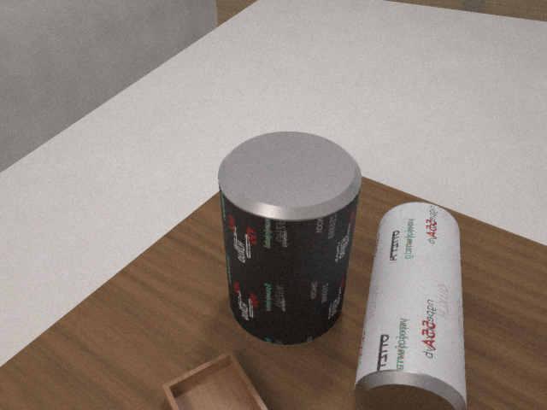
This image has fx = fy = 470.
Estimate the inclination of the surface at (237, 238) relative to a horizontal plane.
90°.
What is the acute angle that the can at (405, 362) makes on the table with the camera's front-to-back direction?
15°.
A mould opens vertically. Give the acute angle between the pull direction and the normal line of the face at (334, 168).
0°.
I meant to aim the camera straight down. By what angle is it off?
50°.
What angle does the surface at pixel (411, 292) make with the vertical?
78°.
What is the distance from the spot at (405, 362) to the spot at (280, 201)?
9.5 centimetres.
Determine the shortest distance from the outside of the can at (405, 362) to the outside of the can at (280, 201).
1.4 centimetres.
